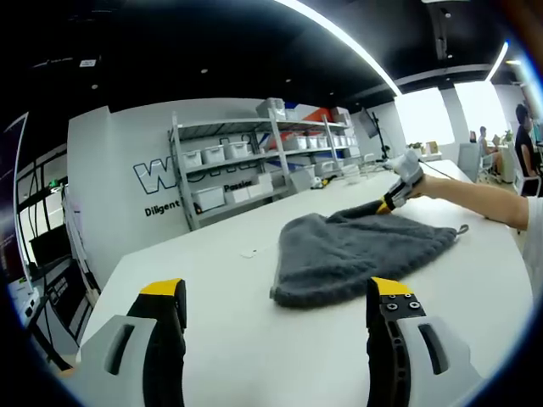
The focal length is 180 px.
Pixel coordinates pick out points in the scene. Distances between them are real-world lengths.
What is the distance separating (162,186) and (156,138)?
0.747 meters

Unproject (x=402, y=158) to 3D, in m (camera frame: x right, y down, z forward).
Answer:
(0.315, -0.109, 0.352)

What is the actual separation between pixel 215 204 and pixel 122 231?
1.415m

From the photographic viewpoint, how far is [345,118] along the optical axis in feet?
14.367

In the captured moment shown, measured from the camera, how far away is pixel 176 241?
773mm

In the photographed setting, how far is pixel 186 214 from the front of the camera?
7.793ft

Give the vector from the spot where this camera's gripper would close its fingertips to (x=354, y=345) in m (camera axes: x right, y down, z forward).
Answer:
(0.082, 0.093, 0.000)

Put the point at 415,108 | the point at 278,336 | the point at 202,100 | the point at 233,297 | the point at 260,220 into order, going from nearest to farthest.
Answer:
the point at 278,336 → the point at 233,297 → the point at 260,220 → the point at 202,100 → the point at 415,108

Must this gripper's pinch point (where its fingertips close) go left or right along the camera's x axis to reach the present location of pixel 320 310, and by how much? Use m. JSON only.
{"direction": "right", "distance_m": 0.060}

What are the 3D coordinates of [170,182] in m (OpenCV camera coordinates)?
(-1.492, -0.292, 2.260)

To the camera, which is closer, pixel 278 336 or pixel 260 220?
pixel 278 336

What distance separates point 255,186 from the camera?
2.542m

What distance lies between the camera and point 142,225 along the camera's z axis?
1.965m

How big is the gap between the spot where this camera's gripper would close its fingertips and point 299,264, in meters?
0.184

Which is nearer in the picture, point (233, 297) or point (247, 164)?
point (233, 297)

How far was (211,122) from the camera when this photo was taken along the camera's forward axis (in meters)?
2.069

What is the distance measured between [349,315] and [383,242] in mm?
172

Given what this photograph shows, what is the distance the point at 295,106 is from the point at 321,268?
448.9 cm

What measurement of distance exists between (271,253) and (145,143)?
2638 millimetres

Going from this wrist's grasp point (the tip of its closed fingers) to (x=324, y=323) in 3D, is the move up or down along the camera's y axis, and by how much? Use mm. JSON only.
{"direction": "down", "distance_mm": 91}

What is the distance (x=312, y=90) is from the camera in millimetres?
3547

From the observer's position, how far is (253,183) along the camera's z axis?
3.006 meters

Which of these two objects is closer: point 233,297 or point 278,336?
point 278,336

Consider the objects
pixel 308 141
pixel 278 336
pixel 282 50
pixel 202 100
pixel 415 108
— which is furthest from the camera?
pixel 415 108

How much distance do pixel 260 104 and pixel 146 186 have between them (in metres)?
2.305

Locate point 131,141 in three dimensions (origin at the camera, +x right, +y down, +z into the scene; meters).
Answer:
(-2.056, -0.890, 1.856)

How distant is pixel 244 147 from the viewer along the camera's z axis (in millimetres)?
2419
